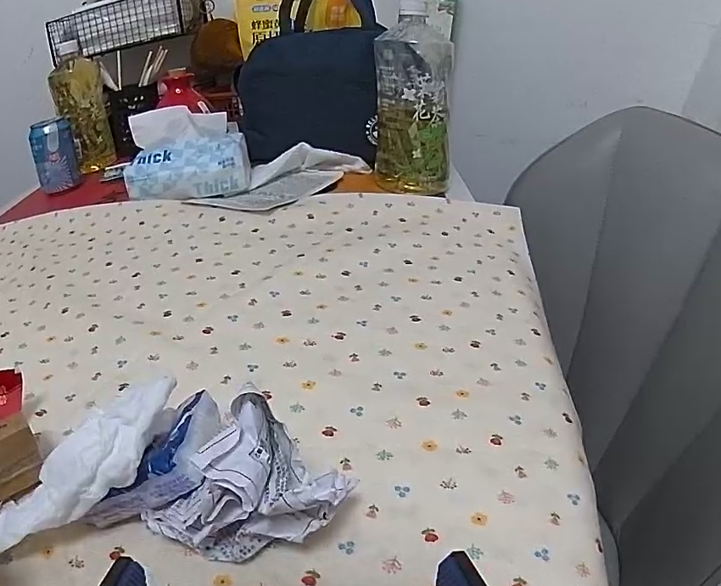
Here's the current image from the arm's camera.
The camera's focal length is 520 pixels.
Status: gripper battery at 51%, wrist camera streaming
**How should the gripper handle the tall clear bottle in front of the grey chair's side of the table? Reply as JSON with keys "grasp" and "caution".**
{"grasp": "close around the middle of the body from the side", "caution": "keep it upright and squeeze gently, the plastic can deform"}

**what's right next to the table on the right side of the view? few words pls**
a grey padded chair

**For my depth test, please say which of pixel column 700, row 509 and pixel column 231, row 112 is the farther object.**
pixel column 231, row 112

**Give me the range from the camera to the crumpled receipt located at column 254, row 486. Give it in centimeters.**
17.5

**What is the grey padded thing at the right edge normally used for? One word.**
sitting

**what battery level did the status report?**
The gripper battery is at 51%.

